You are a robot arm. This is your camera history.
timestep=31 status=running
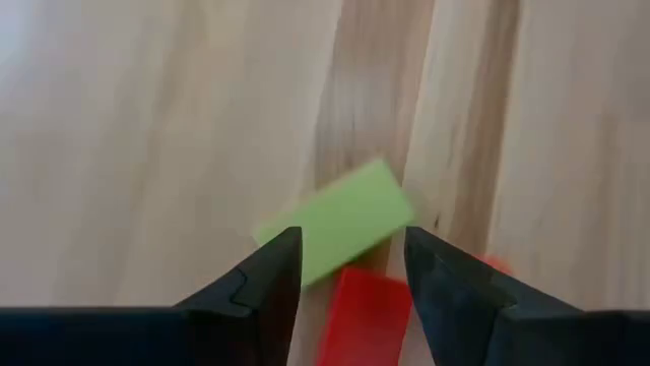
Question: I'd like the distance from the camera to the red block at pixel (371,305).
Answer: approx. 12.6cm

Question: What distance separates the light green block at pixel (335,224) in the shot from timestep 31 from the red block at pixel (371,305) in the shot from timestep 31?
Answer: approx. 3.4cm

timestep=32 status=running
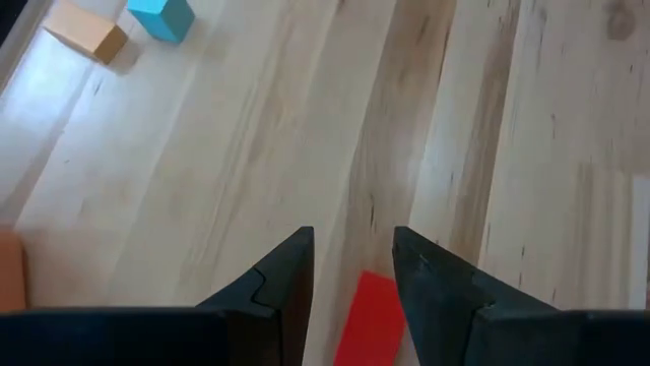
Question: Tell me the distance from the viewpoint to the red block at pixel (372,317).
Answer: approx. 18.3cm

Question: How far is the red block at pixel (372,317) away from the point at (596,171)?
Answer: approx. 16.4cm

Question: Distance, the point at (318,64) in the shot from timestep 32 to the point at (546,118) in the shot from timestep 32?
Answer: approx. 15.9cm

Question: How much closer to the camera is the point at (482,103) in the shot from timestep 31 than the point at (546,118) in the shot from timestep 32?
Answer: 6.3cm

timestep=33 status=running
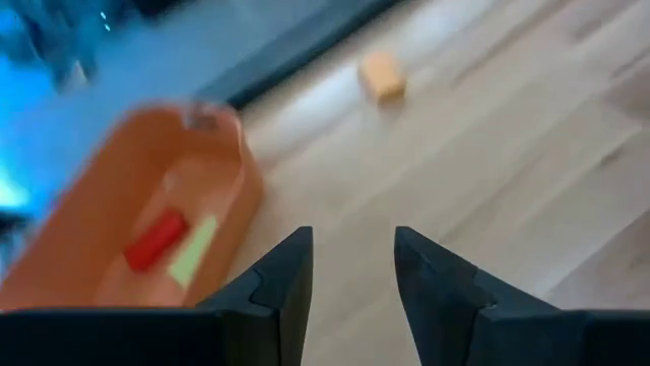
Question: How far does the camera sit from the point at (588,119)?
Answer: approx. 27.3cm

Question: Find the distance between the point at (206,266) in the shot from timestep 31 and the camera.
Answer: approx. 13.4cm

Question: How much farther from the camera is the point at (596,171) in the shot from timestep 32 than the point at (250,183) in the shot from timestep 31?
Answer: 6.3cm

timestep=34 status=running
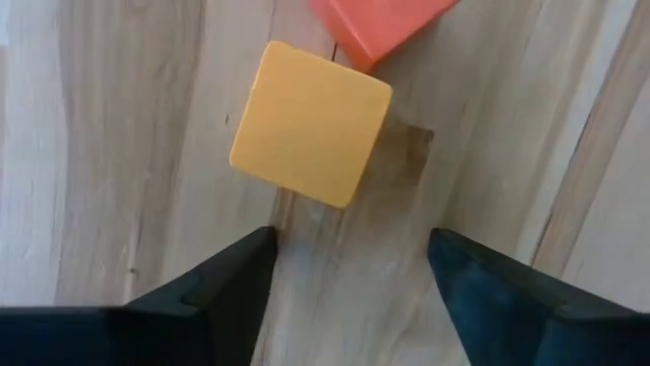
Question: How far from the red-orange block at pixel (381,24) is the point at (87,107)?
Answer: approx. 9.5cm

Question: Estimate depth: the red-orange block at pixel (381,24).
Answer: approx. 7.5cm

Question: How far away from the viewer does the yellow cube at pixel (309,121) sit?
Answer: approx. 7.5cm

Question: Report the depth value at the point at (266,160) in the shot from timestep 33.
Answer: approx. 34.5cm

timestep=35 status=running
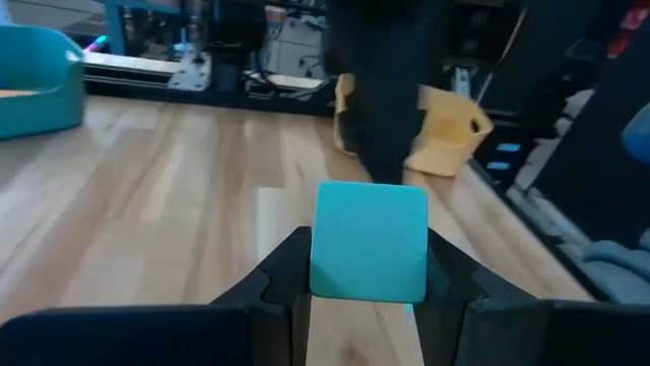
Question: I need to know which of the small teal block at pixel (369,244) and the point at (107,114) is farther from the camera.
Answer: the point at (107,114)

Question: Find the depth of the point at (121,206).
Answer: approx. 30.2cm

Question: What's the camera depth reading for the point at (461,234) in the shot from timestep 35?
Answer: approx. 35.9cm

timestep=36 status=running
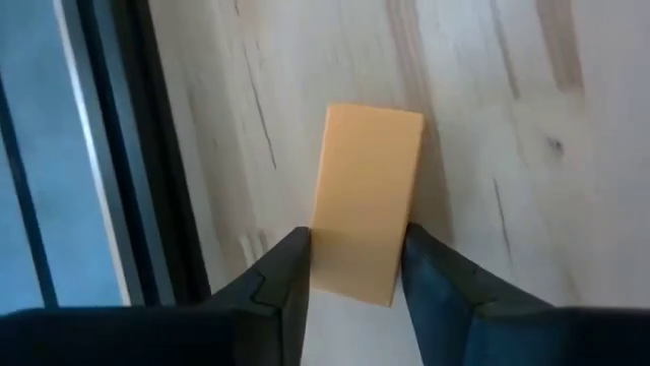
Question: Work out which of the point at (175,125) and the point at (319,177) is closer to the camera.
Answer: the point at (319,177)

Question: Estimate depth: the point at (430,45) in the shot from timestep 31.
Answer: approx. 14.9cm

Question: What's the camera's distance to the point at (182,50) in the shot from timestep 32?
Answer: approx. 26.1cm

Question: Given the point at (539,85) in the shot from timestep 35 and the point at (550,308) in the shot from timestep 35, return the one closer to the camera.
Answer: the point at (550,308) in the shot from timestep 35

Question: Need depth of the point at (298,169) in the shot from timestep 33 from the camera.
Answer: approx. 32.8cm

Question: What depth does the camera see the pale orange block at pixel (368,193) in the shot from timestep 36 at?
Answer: approx. 9.1cm

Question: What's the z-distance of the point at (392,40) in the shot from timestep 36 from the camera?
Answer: approx. 9.9cm

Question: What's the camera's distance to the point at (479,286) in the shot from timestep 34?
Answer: approx. 7.9cm

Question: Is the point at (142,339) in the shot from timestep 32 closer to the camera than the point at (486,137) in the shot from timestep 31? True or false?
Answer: true

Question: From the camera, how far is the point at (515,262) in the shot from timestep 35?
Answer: approx. 33.7cm

